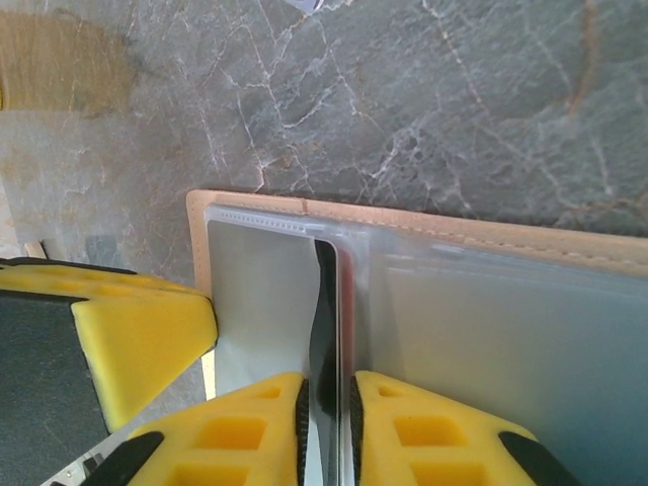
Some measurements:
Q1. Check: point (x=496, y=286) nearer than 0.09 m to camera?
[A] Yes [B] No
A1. A

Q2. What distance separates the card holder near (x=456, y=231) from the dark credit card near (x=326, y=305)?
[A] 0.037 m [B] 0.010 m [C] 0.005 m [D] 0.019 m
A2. A

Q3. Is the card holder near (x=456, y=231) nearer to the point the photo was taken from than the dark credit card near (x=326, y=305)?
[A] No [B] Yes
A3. B

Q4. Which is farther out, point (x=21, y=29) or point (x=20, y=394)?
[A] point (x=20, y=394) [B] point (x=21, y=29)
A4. B

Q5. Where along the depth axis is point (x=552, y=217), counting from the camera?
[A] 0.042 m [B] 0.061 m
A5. B

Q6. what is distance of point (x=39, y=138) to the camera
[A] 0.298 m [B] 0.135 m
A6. A

